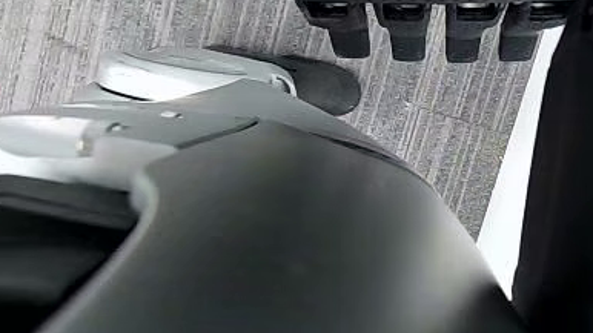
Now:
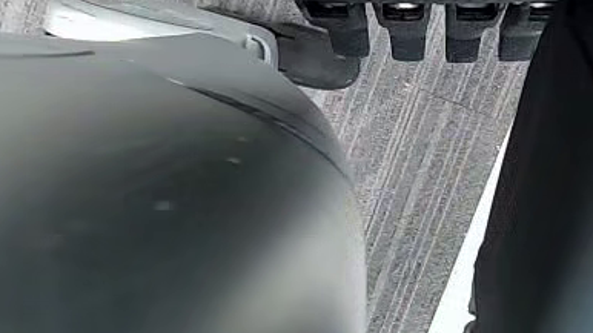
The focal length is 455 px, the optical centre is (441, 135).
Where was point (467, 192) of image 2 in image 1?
[473, 203]
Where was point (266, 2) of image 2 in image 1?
[267, 35]
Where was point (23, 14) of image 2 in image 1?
[38, 66]
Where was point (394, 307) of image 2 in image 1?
hidden
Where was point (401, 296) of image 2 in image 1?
hidden
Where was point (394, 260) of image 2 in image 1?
hidden
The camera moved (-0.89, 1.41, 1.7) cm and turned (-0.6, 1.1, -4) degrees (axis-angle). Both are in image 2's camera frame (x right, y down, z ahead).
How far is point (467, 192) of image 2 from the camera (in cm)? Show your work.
Same point in image 1: (473, 203)
Lens distortion: small
Without the rotation = (473, 203) rotated by (0.6, -1.1, 4) degrees = (460, 200)
Parallax in y = 200 − 192 = 8 px, too small to triangulate
Depth ≈ 64.9 cm
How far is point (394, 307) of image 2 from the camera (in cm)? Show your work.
Same point in image 1: hidden, so can't triangulate
Depth ≈ 64.6 cm
